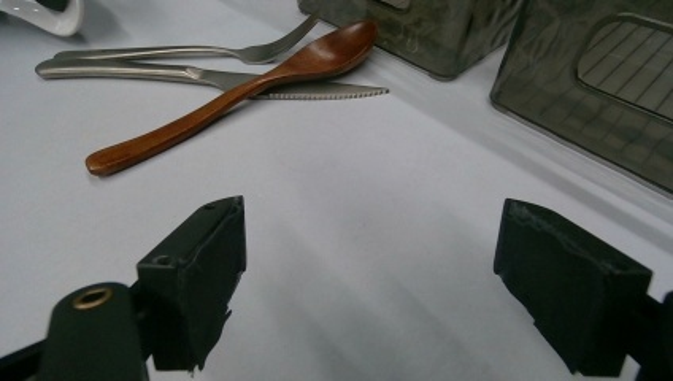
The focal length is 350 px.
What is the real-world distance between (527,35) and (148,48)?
9.27 inches

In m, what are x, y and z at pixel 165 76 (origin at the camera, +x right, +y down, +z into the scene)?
(-0.109, -0.073, 0.219)

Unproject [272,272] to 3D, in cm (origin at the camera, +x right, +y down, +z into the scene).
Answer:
(-2.5, 3.2, 13.6)

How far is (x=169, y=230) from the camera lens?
0.150 meters

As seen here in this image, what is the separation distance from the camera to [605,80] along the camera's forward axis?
207mm

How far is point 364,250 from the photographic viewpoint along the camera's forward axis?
140 millimetres

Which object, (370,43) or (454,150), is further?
(370,43)

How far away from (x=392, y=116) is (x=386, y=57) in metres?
0.060

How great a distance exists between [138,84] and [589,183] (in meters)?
0.260

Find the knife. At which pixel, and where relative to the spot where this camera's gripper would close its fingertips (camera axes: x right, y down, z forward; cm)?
(197, 75), offset (-9.6, -7.9, 10.3)

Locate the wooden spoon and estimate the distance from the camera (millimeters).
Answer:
(238, 96), 195 millimeters

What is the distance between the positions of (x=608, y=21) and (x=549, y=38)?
0.073 feet

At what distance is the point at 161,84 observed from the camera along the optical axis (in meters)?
0.220

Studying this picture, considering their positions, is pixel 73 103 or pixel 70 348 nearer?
pixel 70 348

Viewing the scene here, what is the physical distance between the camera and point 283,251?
14.1 centimetres

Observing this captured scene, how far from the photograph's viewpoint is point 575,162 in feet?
0.542

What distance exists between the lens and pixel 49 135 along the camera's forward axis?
19.3cm

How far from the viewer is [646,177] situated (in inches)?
6.10

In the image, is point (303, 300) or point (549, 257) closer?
point (549, 257)
